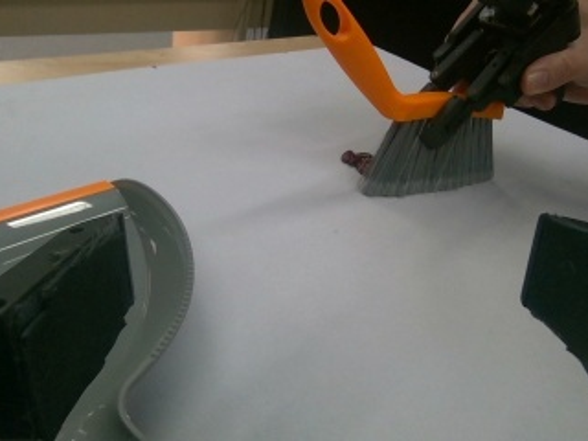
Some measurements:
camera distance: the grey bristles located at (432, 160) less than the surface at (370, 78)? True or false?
false
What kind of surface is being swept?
It is a flat, smooth, pale grey surface that looks like a tabletop.
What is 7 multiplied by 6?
Forty-two
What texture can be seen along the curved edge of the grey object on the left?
The edge has a row of fine ridges or small teeth.
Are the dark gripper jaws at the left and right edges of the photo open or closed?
They are open, with a wide gap between them.
